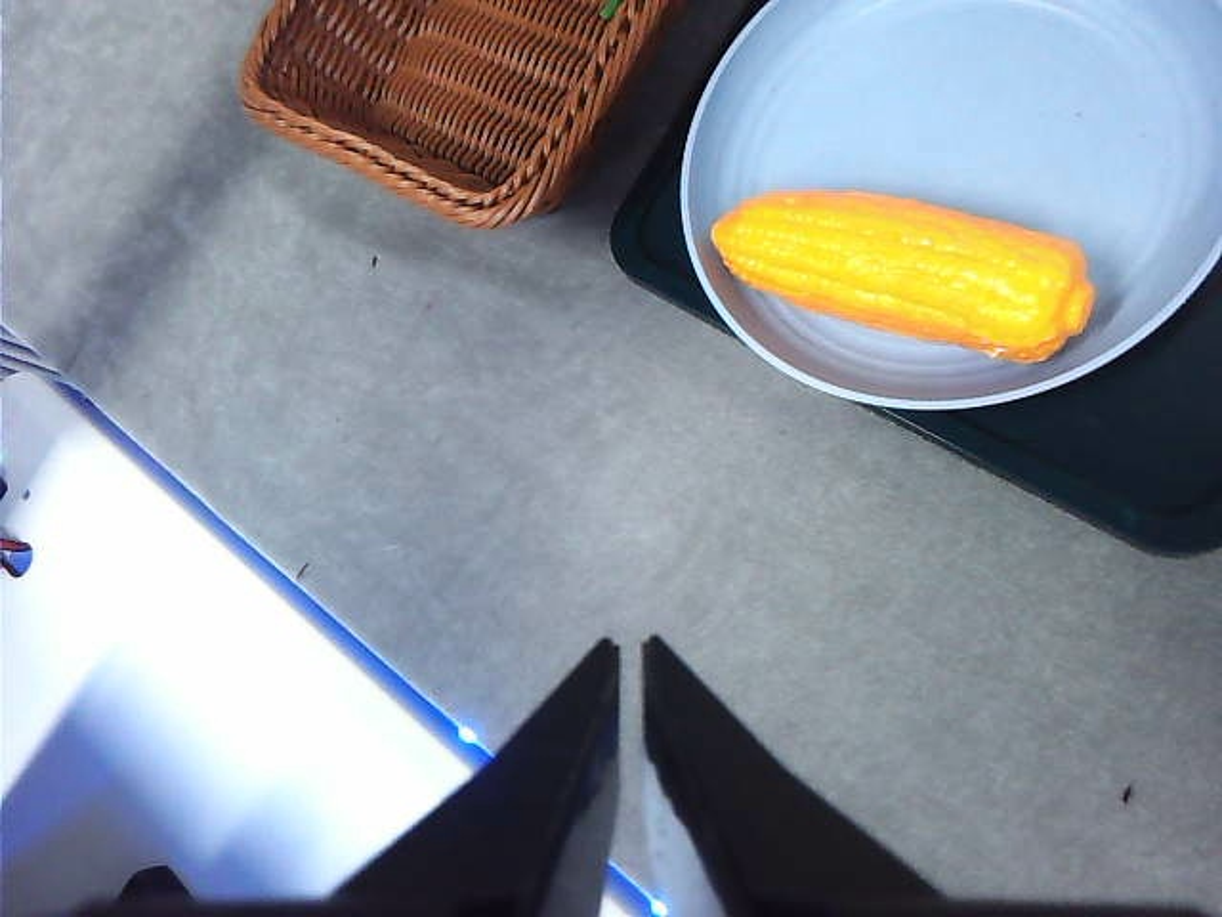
- the plate range from camera: 32.6 cm
- the corn physical width: 4.5 cm
- farther of the corn and the basket: The basket
- object length the corn: 13.4 cm
